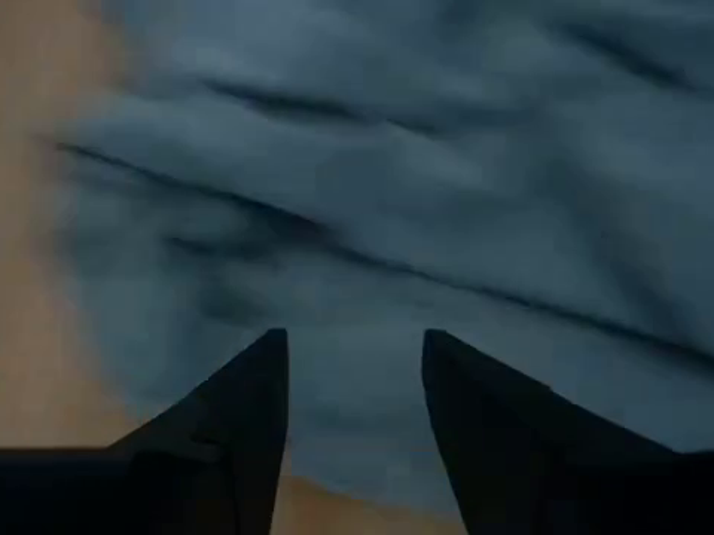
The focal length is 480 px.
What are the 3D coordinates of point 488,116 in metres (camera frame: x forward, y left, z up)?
(0.154, -0.041, 0.047)

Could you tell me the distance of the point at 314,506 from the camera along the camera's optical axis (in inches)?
5.44

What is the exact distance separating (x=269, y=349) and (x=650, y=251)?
0.359ft

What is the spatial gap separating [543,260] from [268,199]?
0.290 feet

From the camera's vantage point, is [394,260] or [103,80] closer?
[394,260]

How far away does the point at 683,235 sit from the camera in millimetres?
137

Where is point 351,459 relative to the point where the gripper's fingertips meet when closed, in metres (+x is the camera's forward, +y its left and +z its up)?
(0.030, 0.003, -0.036)

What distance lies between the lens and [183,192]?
17.6cm

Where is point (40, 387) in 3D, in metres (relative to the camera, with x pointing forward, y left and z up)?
(0.161, 0.113, -0.043)

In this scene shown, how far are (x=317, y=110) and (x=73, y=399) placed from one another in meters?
0.133

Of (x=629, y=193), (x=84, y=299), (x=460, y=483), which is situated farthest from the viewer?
(x=84, y=299)

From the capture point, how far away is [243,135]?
17.5 centimetres

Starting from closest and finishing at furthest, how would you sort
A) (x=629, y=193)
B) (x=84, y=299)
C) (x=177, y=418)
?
(x=177, y=418) → (x=629, y=193) → (x=84, y=299)

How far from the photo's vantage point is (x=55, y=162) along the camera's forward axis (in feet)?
0.624

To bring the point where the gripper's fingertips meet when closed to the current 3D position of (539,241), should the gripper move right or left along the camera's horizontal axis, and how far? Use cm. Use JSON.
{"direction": "right", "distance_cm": 5.2}

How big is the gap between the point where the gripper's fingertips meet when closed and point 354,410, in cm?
4.2

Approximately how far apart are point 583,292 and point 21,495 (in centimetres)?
13.8

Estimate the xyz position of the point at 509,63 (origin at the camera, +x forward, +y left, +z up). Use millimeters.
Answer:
(154, -47, 64)

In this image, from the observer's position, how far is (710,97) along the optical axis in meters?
0.141

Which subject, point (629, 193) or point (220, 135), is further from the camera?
point (220, 135)

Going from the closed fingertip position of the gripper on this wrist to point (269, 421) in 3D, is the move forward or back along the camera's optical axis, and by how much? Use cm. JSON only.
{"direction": "back", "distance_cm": 3.2}

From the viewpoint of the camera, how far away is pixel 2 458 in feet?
0.106

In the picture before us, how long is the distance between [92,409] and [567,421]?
151 millimetres

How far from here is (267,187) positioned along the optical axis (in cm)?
16.3

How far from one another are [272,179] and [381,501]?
0.351ft

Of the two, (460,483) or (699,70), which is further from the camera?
(699,70)

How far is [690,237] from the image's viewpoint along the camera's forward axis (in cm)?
13.6
